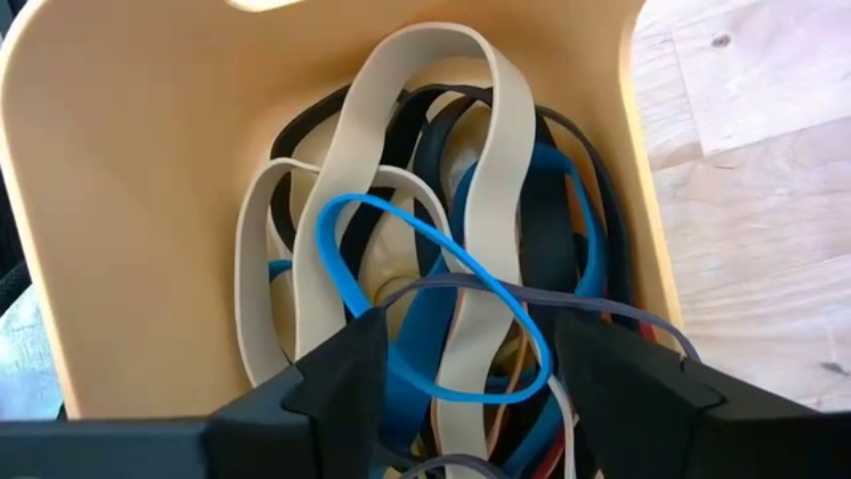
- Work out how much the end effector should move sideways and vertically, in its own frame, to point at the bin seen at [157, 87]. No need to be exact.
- left by 8cm, up by 6cm
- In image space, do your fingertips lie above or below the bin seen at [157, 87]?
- below
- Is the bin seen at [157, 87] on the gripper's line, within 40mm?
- no
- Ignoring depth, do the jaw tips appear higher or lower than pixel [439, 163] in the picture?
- lower
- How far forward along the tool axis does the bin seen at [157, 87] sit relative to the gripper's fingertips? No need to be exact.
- 3cm
